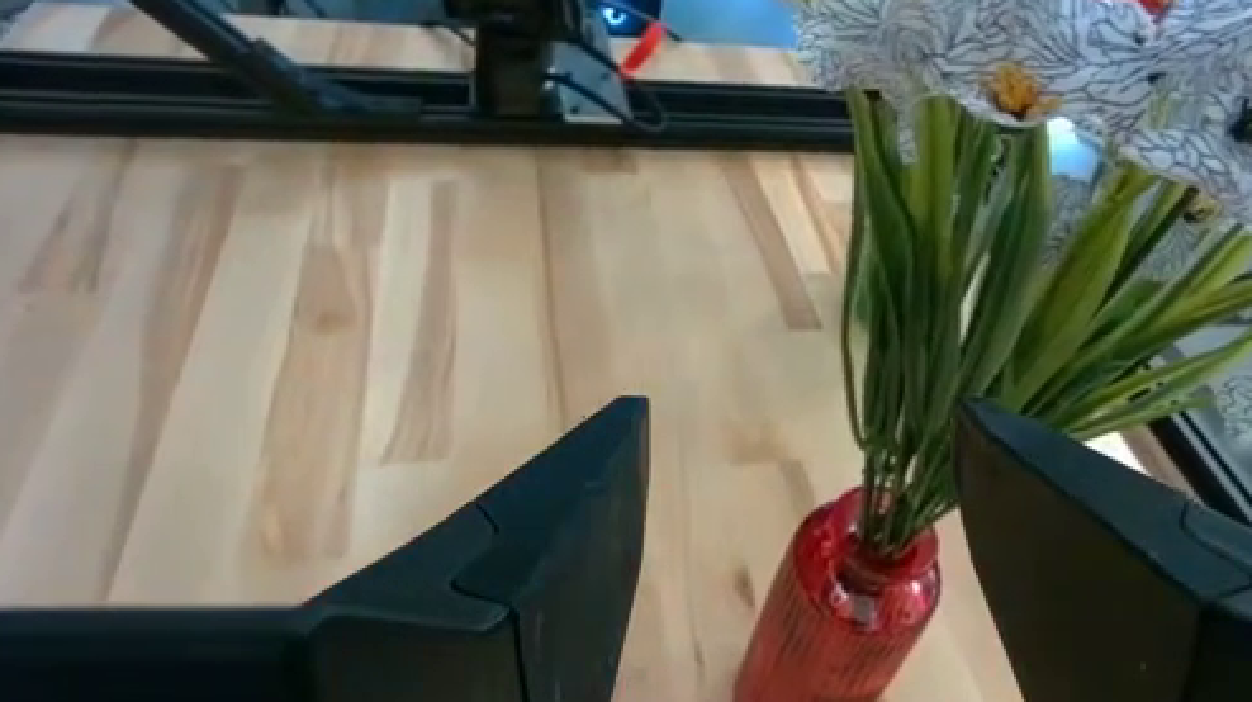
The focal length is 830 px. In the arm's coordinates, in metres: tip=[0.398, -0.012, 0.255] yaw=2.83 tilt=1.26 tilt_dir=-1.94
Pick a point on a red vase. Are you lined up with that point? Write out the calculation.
Red vase: pixel (840, 596)
Where the gripper would land if lowered vertically: below the image
Offset right in the image ≈ 0.042 m
Offset up in the image ≈ 0.068 m
Image right, in the arm's axes = (cos(yaw), sin(yaw)) = (cos(2.83), sin(2.83)) = (-0.952, 0.307)
Image up, in the arm's axes = (-sin(yaw), cos(yaw)) = (-0.307, -0.952)
Move = offset right × image right + offset up × image up = 0.042 × (-0.952, 0.307) + 0.068 × (-0.307, -0.952) = (-0.061, -0.052) m
Target = tip + move = (0.398, -0.012) + (-0.061, -0.052) = (0.337, -0.064) m
Length of the move = √((-0.061)² + (-0.052)²) = 0.080 m
Lined up (within 0.02 m)? 0.080 ≥ 0.02, so no
